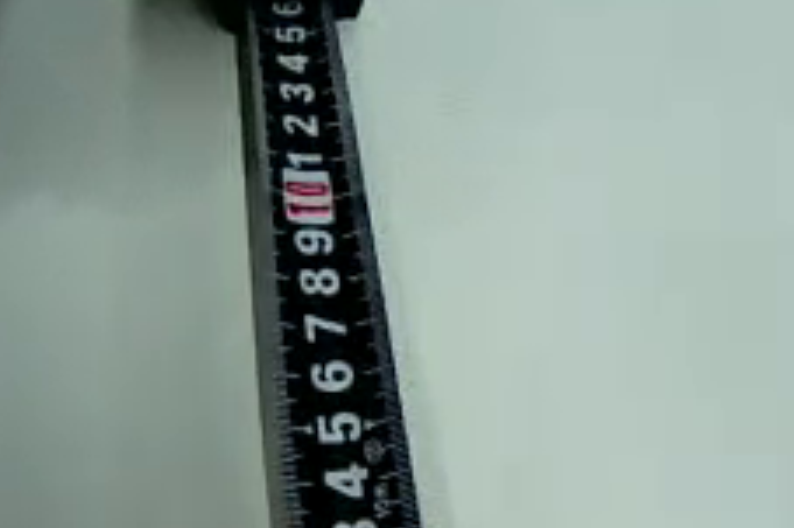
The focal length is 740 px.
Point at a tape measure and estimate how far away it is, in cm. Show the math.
Position in the image: (341, 470)
Edges: (261, 368), (390, 352)
Size in pixels = √((390 - 261)² + (368 - 352)²) = 130 px
Physical size ≈ 2.4 cm
Distance = focal length × physical size / size in pixels = 740 × 2.4 / 130 = 13.7 cm
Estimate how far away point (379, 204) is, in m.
0.164
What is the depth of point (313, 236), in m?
0.143
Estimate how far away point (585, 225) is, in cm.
16.0
